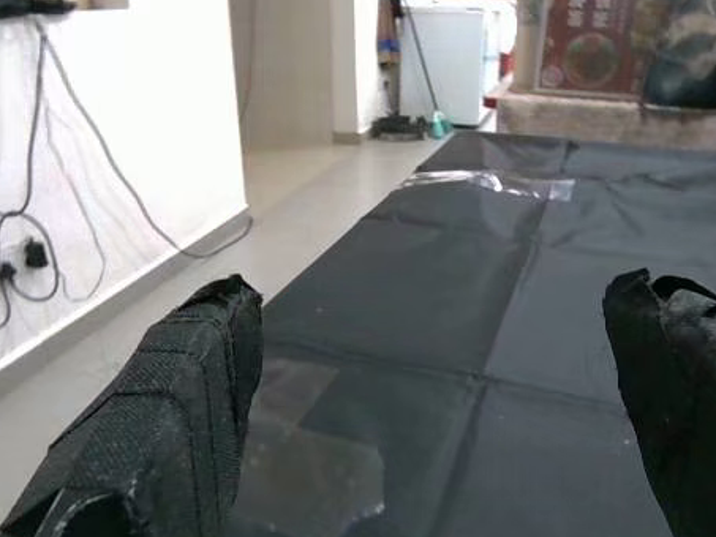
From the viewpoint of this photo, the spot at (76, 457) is 6.4 centimeters away.
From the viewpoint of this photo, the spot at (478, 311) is 40.4 centimeters away.
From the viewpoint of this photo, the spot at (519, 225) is 52.8 centimeters away.
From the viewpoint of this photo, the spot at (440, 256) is 47.8 centimeters away.
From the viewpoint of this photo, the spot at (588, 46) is 106.9 centimeters away.
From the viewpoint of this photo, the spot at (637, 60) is 105.0 centimeters away.
